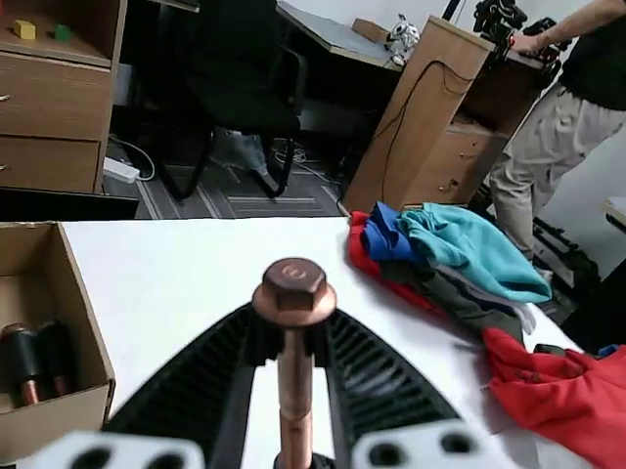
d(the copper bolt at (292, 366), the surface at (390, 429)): 0.05 m
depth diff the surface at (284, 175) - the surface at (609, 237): -0.31 m
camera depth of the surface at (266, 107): 1.75 m
